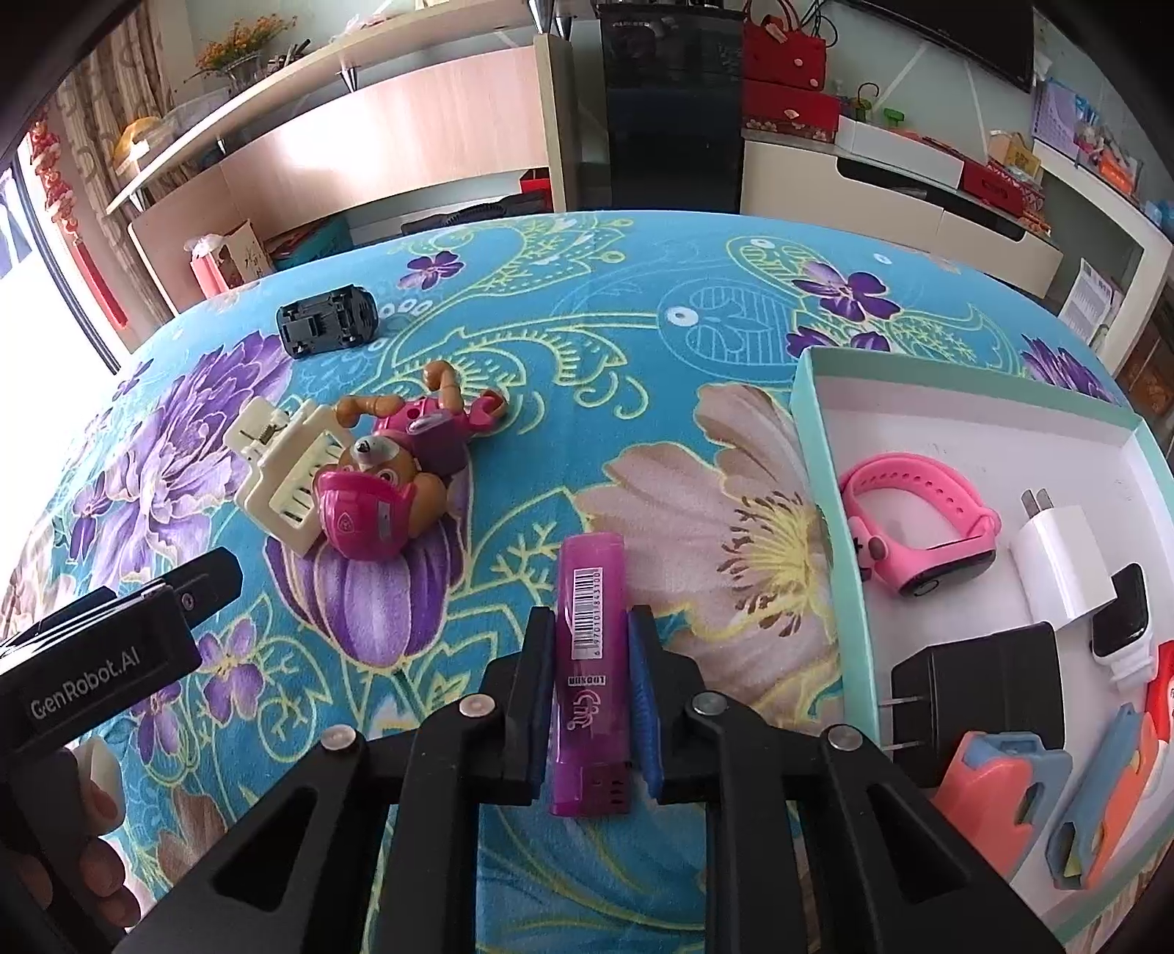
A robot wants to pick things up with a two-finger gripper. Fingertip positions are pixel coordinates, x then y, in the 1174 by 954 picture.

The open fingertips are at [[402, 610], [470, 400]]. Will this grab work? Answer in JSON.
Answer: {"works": false, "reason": "finger_hits_object"}

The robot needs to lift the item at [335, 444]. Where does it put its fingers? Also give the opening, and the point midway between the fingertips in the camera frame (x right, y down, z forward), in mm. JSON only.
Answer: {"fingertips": [[318, 585], [404, 394]], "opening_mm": 83, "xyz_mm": [-80, -9, 147]}

